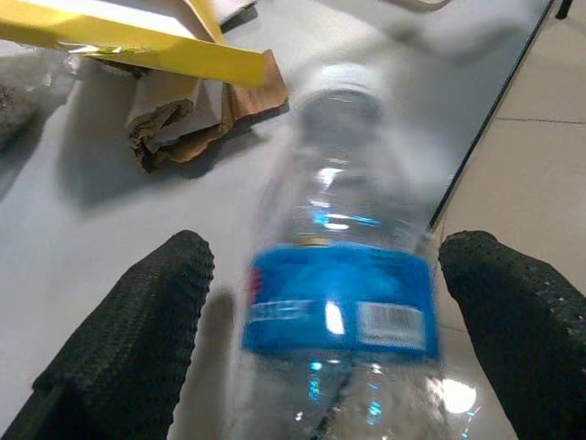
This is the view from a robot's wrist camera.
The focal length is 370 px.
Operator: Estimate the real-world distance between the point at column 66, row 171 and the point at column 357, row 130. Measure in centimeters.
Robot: I'd say 14.0 centimeters.
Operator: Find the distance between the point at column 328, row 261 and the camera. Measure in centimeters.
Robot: It's 8.4 centimeters away.
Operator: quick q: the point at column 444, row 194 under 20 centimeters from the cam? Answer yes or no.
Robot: Yes.
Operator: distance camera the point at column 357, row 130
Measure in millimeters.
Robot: The depth is 138 millimeters.
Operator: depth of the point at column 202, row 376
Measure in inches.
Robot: I'd estimate 4.6 inches.
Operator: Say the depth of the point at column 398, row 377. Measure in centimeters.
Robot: I'd say 7.4 centimeters.
